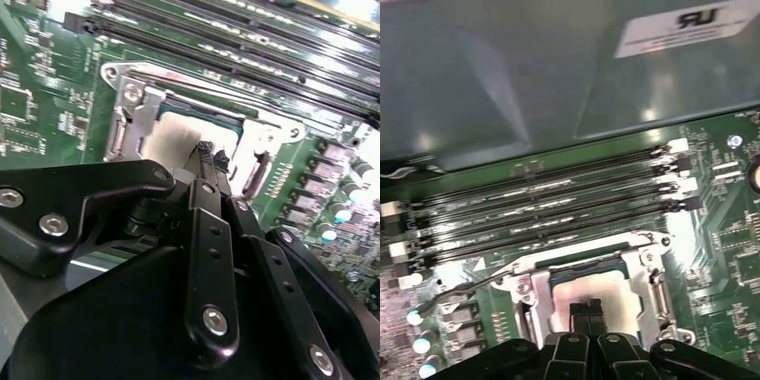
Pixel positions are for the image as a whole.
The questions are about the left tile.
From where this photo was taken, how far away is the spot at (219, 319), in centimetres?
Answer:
Its depth is about 6.4 cm.
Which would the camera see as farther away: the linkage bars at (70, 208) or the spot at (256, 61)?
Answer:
I'd go with the spot at (256, 61).
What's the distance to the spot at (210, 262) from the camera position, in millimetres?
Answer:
Close to 78 mm.
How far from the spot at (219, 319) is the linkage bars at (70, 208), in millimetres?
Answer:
Estimated: 44 mm.
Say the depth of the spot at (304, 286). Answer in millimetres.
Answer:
About 104 mm.
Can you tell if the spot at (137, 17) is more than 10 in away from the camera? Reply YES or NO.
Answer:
NO
